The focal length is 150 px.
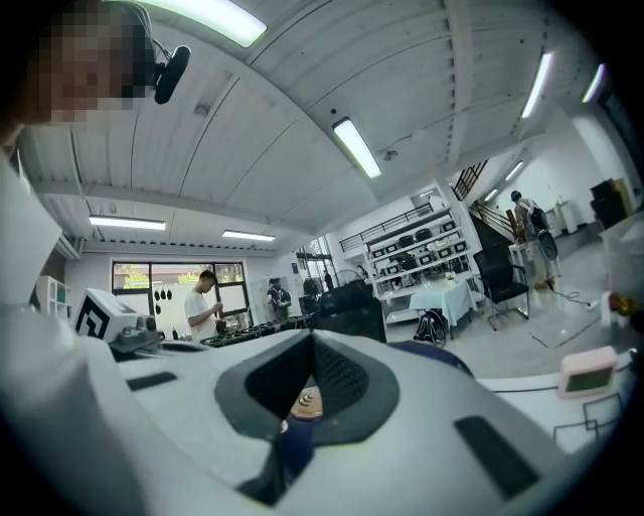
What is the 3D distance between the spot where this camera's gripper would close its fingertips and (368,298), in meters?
1.011

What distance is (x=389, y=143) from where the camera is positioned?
5.991 ft

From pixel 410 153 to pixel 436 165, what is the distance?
1.056 metres

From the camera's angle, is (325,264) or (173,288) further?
(325,264)

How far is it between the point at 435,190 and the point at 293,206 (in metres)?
7.232

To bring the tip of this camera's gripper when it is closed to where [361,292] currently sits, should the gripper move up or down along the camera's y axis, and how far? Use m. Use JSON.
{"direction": "down", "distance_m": 0.192}

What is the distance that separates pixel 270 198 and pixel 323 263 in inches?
133.41

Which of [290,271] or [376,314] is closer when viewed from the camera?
[376,314]

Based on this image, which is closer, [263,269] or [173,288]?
[173,288]

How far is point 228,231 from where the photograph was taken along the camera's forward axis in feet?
8.420

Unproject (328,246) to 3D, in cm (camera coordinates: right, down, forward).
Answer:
(57.7, -40.1, 573.5)

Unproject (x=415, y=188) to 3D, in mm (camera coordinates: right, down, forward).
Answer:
(2217, -1481, 2792)

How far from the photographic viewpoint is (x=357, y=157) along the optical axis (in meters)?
1.621

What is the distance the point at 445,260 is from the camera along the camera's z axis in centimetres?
218.8

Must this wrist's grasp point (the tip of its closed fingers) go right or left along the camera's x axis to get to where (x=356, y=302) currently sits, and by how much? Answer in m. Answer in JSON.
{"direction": "right", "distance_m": 0.305}

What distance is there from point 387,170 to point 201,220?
3.615m

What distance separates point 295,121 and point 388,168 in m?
1.946

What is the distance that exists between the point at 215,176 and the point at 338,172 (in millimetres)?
1850

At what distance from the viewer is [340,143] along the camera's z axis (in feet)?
5.698

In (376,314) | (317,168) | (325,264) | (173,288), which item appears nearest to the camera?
(376,314)

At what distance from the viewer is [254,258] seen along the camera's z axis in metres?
4.550

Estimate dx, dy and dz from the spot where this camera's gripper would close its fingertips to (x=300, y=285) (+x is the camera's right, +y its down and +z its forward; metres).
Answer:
(-0.431, 0.919, 4.966)

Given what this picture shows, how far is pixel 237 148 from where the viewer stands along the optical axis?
4.712 feet

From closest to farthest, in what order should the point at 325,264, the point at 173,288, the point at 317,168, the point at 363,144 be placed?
1. the point at 363,144
2. the point at 317,168
3. the point at 173,288
4. the point at 325,264

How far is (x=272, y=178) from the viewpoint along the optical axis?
2087mm

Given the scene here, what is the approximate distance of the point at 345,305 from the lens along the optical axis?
1.007 m

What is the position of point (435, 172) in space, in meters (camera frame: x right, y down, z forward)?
(2.609, -1.800, 2.495)
